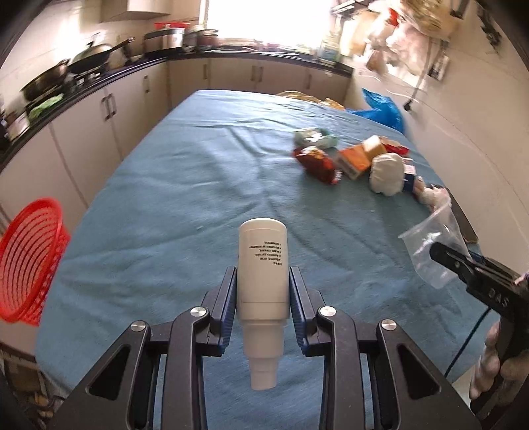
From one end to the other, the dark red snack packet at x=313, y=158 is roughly 6.6 centimeters.
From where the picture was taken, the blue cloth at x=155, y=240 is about 17.6 centimeters away.
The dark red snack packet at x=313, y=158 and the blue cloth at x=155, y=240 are 21.2 centimeters apart.
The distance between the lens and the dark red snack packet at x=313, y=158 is 25.4 centimeters.
